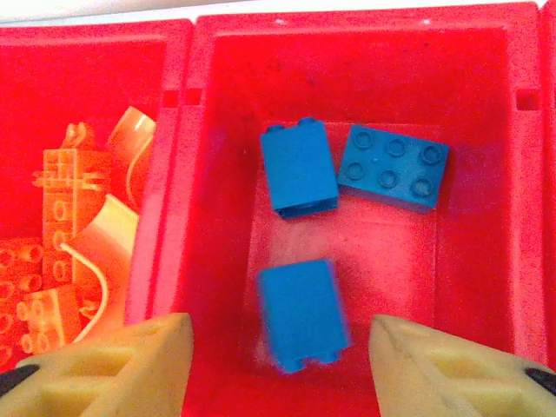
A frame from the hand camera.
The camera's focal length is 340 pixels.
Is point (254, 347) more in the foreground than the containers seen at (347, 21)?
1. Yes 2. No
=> 2. No
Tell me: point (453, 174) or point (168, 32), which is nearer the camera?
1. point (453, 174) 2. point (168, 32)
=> 2. point (168, 32)
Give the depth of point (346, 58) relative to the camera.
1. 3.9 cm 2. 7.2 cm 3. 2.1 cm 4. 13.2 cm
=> 4. 13.2 cm
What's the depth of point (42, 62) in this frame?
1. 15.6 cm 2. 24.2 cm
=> 1. 15.6 cm
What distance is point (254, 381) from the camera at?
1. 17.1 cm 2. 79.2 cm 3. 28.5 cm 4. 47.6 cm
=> 1. 17.1 cm
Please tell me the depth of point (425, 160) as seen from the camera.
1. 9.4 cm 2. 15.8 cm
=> 2. 15.8 cm
